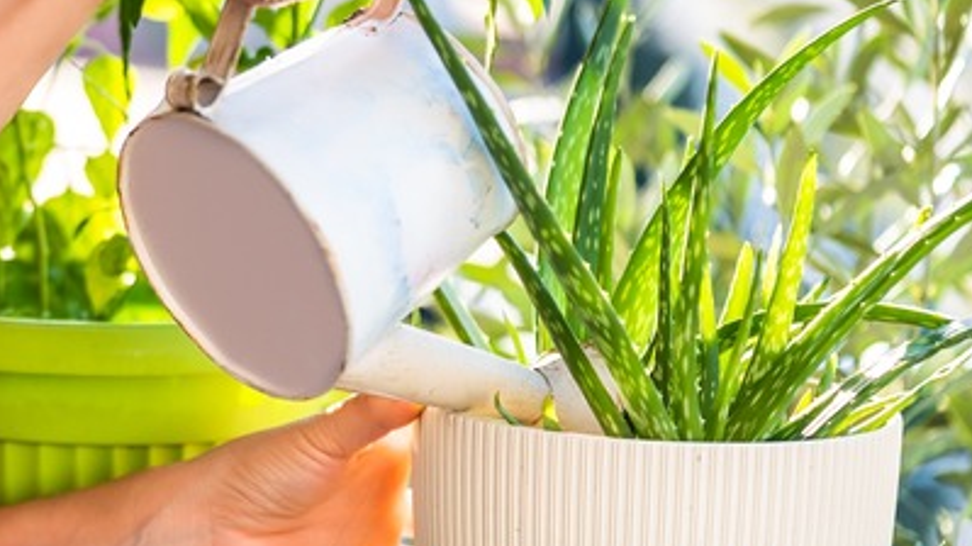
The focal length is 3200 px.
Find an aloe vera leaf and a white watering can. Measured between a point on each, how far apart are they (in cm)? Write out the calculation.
Aloe vera leaf: at (546, 232), depth ≈ 120.9 cm
White watering can: at (327, 215), depth ≈ 116.5 cm
Gap in the image plane ≈ 8.1 cm
Depth gap = 120.9 − 116.5 = 4.4 cm
Total distance = √(gap in the image plane² + depth gap²) = √(8.1² + 4.4²) = 9.2 cm
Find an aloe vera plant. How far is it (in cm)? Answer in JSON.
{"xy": [766, 298], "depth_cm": 133.1}
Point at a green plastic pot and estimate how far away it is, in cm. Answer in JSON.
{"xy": [62, 435], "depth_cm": 147.4}
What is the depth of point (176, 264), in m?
1.23
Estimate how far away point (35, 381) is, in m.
1.46
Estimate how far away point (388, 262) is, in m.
1.19
